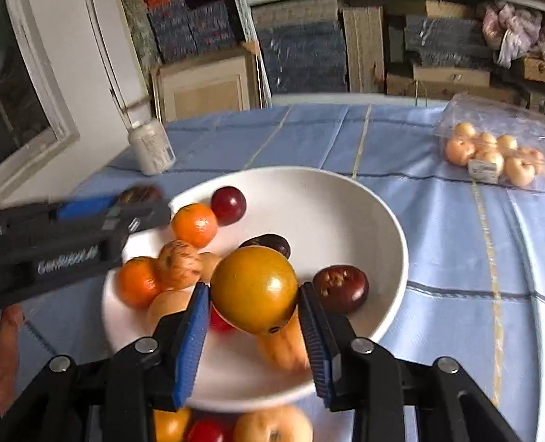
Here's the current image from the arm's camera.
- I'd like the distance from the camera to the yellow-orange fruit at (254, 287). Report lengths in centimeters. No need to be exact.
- Approx. 11 cm
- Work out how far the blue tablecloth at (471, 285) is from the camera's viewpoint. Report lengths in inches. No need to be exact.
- Approx. 8 in
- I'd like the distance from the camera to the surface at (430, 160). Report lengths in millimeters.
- Approx. 345 mm
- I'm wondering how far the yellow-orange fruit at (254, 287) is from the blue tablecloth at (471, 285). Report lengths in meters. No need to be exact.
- Approx. 0.20 m
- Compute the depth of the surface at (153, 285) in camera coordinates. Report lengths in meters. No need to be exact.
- Approx. 0.22 m
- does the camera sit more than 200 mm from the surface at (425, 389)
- No
